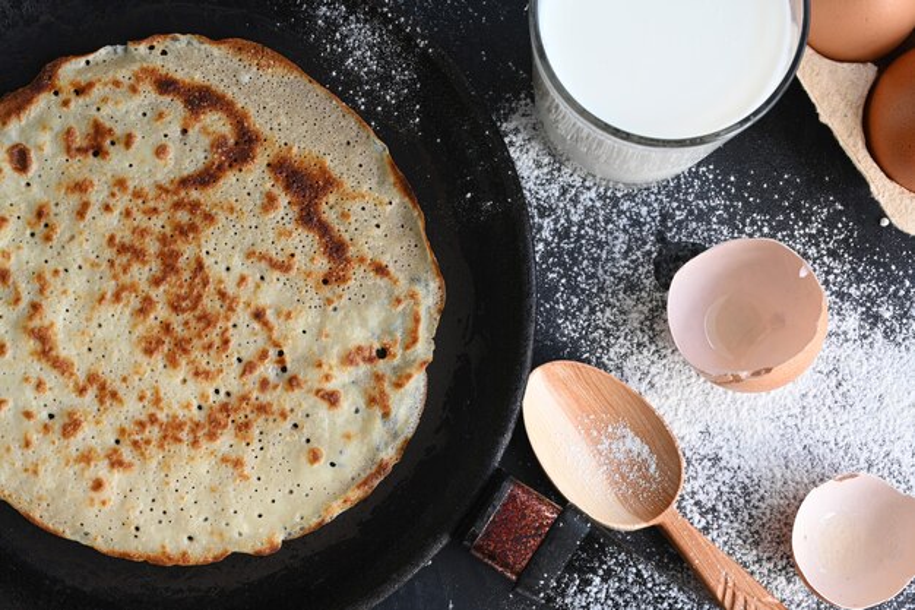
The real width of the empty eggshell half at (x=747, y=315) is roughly 4.3 centimeters.
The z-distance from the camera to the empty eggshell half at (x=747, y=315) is 43.2 centimeters.
